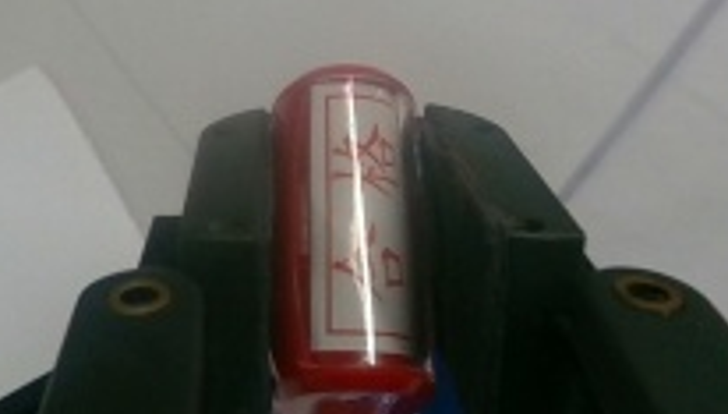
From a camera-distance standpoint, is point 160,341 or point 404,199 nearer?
point 160,341

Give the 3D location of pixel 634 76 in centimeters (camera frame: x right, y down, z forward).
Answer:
(9.1, -4.5, 27.0)

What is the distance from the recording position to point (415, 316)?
9.3 cm

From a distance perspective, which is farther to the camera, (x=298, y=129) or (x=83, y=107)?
(x=83, y=107)

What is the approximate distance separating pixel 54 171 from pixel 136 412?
0.633 feet

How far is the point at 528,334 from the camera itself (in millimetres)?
79

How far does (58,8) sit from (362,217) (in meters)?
0.218

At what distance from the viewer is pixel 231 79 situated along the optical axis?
10.08 inches

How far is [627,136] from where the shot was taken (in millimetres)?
256

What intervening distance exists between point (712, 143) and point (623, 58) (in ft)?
0.135

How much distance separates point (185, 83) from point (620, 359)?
211 mm

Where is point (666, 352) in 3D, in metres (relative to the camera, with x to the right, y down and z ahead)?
(0.024, 0.011, 0.066)

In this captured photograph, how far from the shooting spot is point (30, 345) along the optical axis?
7.98 inches

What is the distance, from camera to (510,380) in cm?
8.0

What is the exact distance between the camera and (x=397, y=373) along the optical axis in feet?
0.294

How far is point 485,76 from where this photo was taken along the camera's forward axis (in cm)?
26.5

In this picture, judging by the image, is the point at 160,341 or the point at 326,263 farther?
the point at 326,263

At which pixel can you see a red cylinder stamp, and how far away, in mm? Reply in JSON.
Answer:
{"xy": [344, 238], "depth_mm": 93}
